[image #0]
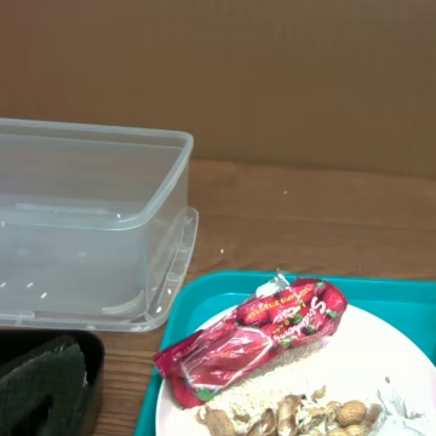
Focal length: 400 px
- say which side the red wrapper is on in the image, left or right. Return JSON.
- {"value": "right"}
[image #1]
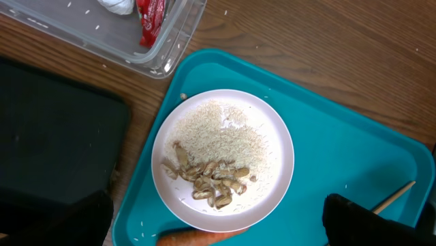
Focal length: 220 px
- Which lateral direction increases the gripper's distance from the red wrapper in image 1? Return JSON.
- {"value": "right"}
